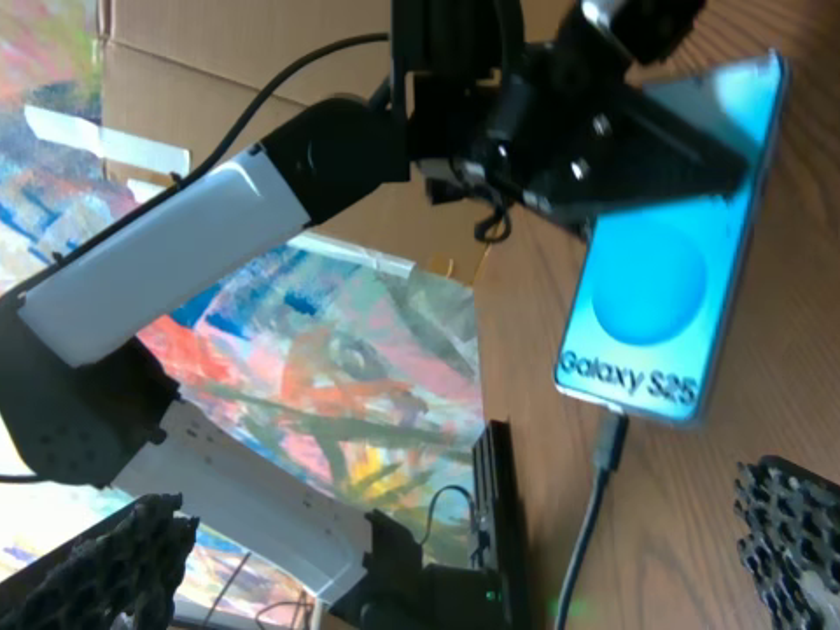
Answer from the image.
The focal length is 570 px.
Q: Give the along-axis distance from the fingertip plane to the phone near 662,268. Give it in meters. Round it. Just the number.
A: 0.14
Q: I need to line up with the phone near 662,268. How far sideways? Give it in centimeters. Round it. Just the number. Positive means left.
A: -9
